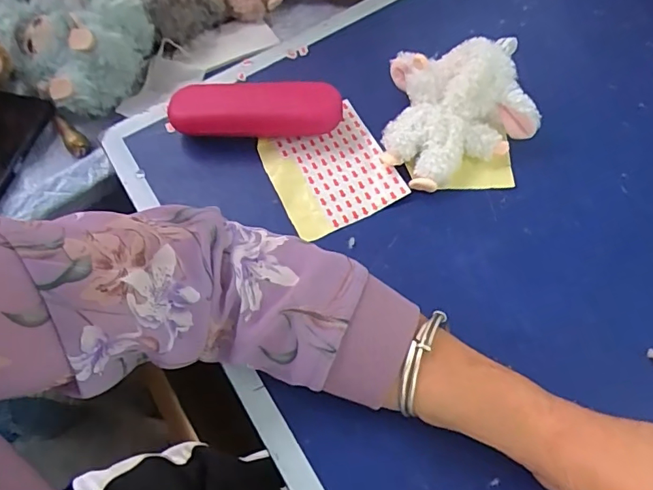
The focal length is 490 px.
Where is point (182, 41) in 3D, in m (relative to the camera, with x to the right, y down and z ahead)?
(-0.152, -0.214, 0.522)

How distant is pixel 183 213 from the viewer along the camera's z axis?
0.32 m

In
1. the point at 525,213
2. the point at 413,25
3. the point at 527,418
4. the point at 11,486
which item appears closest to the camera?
the point at 11,486

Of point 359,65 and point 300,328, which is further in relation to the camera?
point 359,65

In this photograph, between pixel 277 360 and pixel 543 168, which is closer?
pixel 277 360

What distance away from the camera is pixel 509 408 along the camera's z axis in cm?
28.5

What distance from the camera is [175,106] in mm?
431

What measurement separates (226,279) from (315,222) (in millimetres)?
123

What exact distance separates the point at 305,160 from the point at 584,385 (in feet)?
0.91

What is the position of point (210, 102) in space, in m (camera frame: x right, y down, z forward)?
(-0.100, -0.123, 0.428)

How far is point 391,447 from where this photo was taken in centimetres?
32.4

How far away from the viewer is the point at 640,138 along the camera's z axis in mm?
429

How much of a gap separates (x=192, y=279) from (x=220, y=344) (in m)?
0.07

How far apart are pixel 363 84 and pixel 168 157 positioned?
0.19 metres

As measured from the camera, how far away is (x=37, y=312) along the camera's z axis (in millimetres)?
237

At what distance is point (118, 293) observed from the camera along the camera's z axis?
26.0 centimetres

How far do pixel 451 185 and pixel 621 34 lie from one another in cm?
23.3

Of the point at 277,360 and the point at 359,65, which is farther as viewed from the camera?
the point at 359,65

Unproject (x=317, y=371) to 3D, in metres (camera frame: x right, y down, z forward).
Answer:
(-0.005, 0.079, 0.309)

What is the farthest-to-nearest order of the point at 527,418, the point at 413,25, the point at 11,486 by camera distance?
1. the point at 413,25
2. the point at 527,418
3. the point at 11,486

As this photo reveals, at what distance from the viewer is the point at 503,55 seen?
0.41 metres

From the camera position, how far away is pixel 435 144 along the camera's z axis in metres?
0.41

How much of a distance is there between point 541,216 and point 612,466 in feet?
0.65
